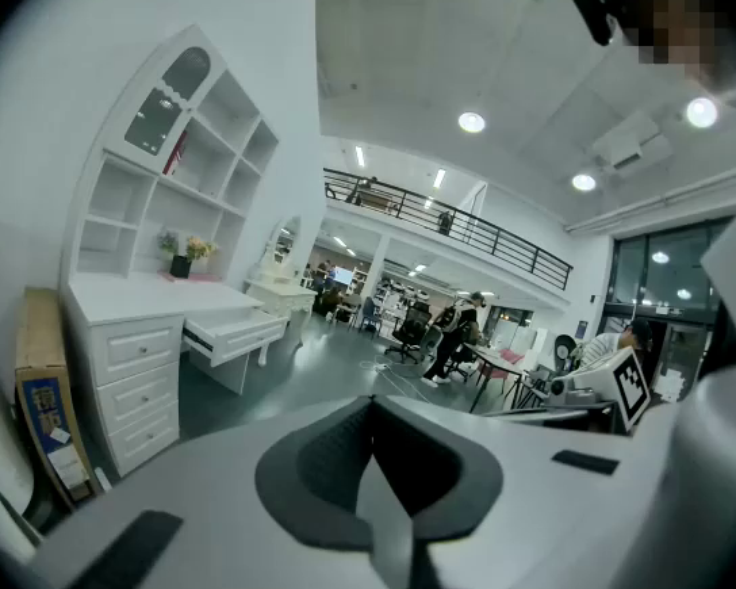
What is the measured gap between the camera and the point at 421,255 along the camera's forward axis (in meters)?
5.725

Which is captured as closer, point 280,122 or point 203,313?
point 203,313

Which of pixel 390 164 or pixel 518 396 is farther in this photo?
pixel 390 164

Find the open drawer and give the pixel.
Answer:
[233,328]

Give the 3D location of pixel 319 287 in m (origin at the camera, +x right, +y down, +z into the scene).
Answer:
(-1.219, -0.176, 5.102)

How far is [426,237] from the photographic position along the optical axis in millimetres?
4695

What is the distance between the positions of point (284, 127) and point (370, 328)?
4.218m

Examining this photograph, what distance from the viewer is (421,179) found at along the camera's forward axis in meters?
5.664

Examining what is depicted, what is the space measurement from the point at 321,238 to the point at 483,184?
5.116 meters

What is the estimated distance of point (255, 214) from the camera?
168.0 cm

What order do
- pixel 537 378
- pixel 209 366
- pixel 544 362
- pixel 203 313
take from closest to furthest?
1. pixel 203 313
2. pixel 209 366
3. pixel 537 378
4. pixel 544 362

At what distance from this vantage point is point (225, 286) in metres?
1.294

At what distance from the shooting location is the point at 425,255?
5.701 m

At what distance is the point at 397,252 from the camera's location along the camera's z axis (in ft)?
19.269

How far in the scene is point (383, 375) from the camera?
9.172ft

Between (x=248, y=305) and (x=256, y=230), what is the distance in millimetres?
996

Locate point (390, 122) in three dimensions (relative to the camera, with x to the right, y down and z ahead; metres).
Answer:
(0.506, -4.028, 3.966)

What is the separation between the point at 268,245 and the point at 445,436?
2317 mm
